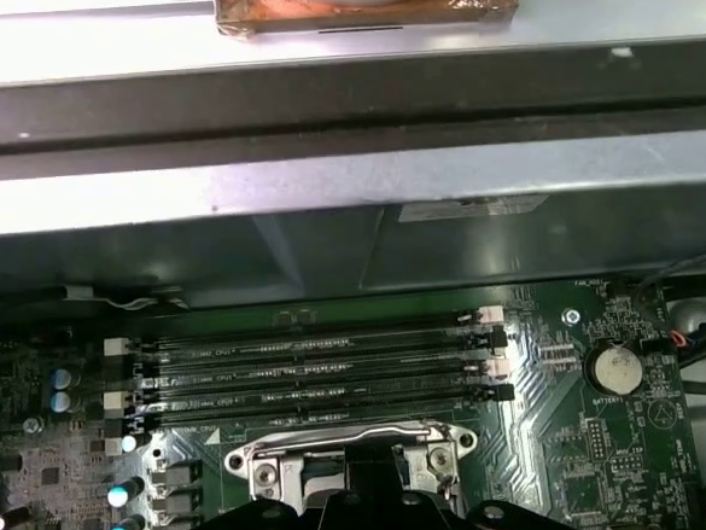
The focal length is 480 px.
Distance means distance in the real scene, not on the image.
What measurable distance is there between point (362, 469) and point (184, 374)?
9.7 centimetres

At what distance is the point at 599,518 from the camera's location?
0.630 feet

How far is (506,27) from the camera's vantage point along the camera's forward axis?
257 millimetres

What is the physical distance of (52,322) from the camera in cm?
19.1

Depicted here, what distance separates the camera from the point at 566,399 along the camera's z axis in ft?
0.660

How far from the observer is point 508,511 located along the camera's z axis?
107 mm

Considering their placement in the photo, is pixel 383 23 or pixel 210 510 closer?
pixel 210 510

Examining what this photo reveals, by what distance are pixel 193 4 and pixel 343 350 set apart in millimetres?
197

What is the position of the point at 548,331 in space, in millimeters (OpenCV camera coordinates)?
(84, 29, 206)

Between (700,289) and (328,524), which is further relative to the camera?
(700,289)

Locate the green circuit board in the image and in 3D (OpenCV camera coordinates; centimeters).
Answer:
(575,442), at (9.2, 7.4, 19.8)

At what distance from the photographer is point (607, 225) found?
0.421ft

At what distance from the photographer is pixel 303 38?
0.822ft

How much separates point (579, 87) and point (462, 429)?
0.534 feet

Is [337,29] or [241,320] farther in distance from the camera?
[337,29]

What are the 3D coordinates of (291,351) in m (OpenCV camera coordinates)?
(-0.026, 0.036, 0.199)

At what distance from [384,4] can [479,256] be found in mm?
163

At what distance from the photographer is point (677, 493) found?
0.195m
